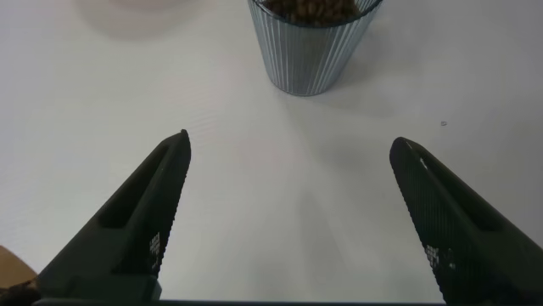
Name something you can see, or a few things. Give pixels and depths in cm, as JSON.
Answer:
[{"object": "cup", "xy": [313, 47], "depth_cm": 16.3}]

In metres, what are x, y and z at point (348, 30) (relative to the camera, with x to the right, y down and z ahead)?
(0.043, -0.068, 0.149)

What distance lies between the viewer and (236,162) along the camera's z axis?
0.788 feet

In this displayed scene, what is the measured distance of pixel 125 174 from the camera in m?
0.243

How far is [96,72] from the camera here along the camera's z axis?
0.856 feet

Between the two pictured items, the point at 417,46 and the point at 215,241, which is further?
the point at 417,46

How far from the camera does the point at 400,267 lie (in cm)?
21.9

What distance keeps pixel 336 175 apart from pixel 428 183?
0.142m

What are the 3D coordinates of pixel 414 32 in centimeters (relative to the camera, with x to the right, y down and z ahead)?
(13.6, -11.6, 25.7)

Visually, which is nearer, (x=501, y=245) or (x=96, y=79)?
(x=501, y=245)

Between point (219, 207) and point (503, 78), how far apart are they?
0.277 meters

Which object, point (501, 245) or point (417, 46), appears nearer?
point (501, 245)

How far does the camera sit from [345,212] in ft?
0.750

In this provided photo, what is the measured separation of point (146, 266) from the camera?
0.078 meters

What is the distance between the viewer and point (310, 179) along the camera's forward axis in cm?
23.5

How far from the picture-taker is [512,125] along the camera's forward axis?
23.7 cm

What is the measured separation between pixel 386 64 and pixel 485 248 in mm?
219

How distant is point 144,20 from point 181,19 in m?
0.038
